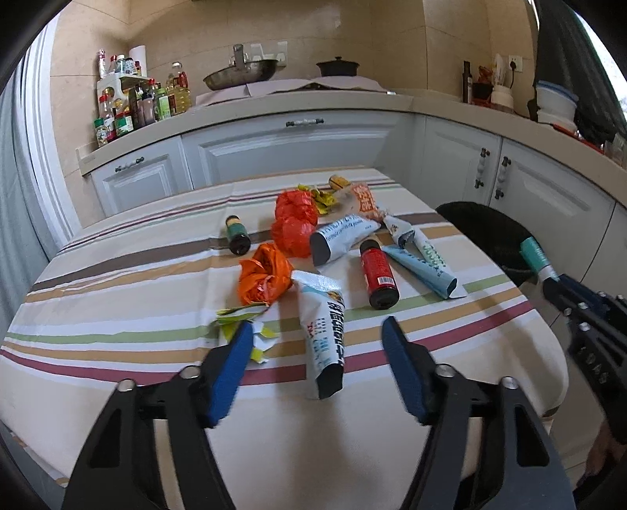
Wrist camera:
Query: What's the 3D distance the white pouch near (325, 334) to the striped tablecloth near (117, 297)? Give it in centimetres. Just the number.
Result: 23.5
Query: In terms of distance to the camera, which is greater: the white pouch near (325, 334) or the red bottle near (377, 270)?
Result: red bottle
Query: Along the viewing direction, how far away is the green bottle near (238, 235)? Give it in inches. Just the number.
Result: 9.3
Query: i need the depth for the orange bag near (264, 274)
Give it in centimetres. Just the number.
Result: 17.8
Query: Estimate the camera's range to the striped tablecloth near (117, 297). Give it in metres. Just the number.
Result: 0.196
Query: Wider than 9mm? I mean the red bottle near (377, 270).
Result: Yes.
